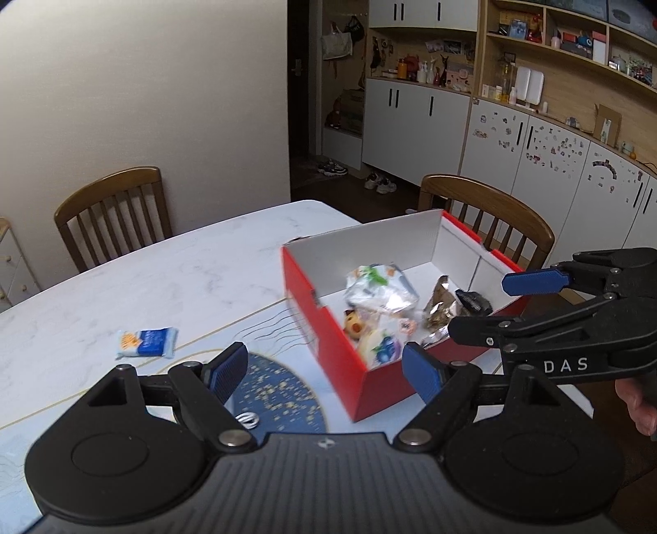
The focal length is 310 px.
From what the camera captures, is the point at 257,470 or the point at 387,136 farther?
the point at 387,136

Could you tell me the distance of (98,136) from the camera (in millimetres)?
803

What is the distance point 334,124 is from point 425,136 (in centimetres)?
112.3

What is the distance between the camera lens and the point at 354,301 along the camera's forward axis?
0.37m

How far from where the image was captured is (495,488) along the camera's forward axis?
3.9cm

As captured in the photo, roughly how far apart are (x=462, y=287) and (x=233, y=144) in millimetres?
1086

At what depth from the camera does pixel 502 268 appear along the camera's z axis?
0.39 metres

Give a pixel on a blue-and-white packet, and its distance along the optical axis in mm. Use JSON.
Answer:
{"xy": [147, 343], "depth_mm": 367}

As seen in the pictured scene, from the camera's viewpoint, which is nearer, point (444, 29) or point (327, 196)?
point (444, 29)

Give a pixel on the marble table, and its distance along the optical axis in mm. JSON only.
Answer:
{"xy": [197, 263], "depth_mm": 532}

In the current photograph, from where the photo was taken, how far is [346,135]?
2.73 metres

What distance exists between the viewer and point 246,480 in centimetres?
4.6

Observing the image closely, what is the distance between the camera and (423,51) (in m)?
1.97

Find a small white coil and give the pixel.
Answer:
[246,421]

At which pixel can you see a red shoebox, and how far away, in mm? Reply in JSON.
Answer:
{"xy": [329, 353], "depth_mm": 323}

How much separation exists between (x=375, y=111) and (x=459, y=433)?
8.715ft

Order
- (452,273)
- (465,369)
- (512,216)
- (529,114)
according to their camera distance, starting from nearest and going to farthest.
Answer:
(465,369) → (452,273) → (512,216) → (529,114)

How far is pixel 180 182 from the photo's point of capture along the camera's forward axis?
111.8cm

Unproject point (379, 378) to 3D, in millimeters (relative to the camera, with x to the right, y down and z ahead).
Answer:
(48, 93, 259)

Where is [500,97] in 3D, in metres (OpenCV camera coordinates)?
(1.170, -1.169, 1.554)

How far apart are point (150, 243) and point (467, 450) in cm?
130.6
